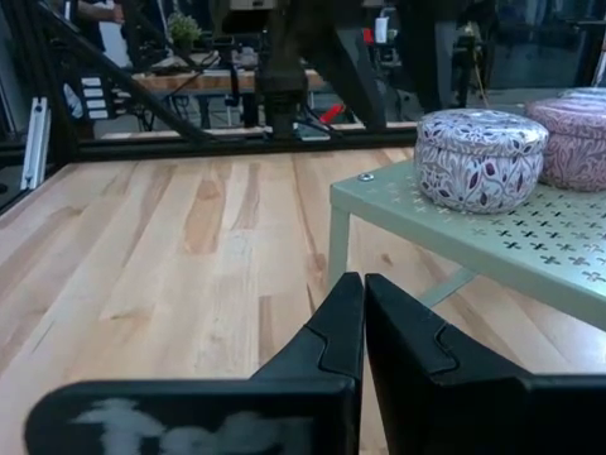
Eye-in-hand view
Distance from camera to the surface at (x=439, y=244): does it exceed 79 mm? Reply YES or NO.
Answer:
YES
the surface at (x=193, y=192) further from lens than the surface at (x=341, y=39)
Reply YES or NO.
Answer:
YES
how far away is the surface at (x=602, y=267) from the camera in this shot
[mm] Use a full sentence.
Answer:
The camera is separated from the surface at (x=602, y=267) by 150 mm.
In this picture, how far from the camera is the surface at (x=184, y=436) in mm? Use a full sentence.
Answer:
From the look of it, the surface at (x=184, y=436) is 35 mm from the camera.
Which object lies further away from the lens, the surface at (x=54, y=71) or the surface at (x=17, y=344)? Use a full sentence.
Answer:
Seen from the camera, of the surface at (x=54, y=71) and the surface at (x=17, y=344) the further one is the surface at (x=54, y=71).
